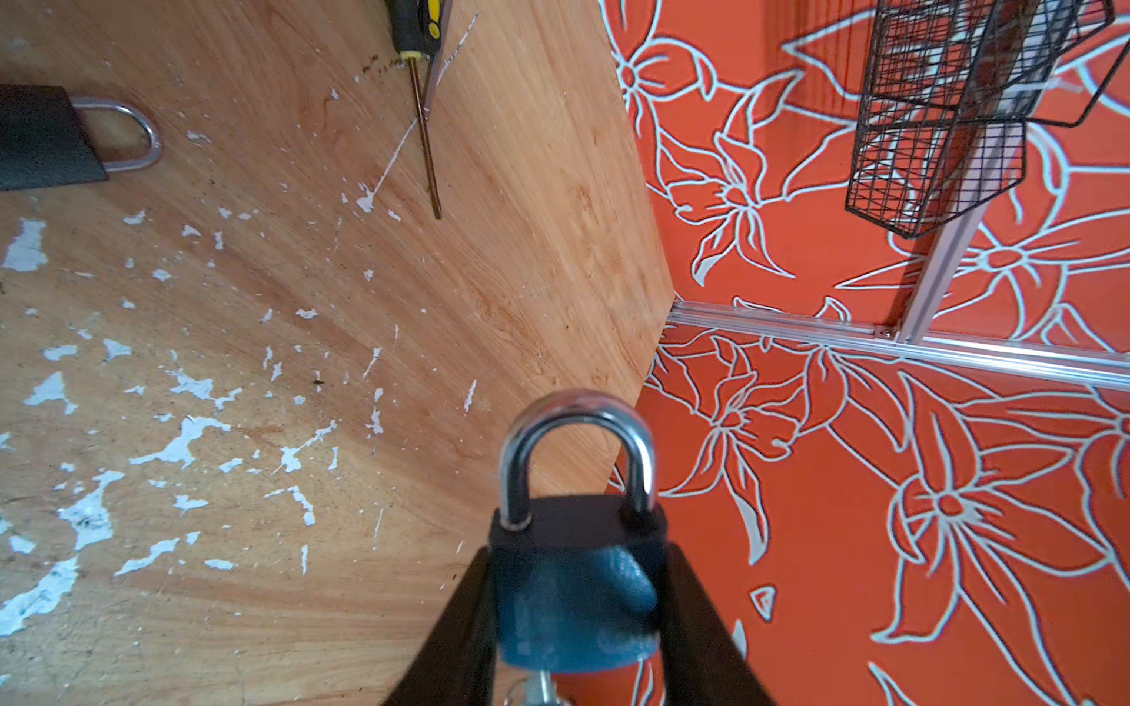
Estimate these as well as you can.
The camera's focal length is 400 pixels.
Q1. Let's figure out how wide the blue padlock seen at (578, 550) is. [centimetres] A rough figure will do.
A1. ~4 cm.

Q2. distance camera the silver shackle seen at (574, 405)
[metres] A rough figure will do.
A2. ~0.07 m.

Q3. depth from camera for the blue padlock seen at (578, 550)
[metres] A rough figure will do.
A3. ~0.08 m.

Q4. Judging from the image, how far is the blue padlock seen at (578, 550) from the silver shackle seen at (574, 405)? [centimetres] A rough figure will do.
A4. ~3 cm.

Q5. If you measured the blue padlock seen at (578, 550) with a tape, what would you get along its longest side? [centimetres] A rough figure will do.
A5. ~6 cm.

